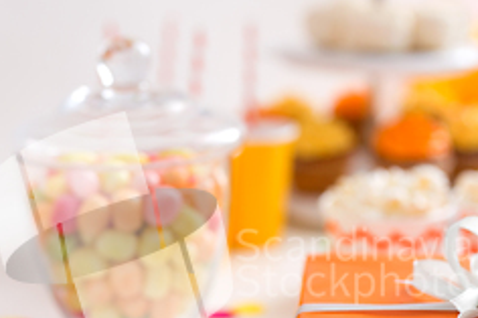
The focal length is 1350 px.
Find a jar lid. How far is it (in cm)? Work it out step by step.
Pixel: (140, 108)
Endpoints: (71, 92), (244, 132)
Apparent size = √((244 - 71)² + (132 - 92)²) = 178 px
Actual size ≈ 11.0 cm
Distance from the camera = focal length × actual size / apparent size = 1350 × 11.0 / 178 = 83.4 cm
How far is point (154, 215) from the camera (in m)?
0.820
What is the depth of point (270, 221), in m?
1.057
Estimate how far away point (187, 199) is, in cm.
83.4
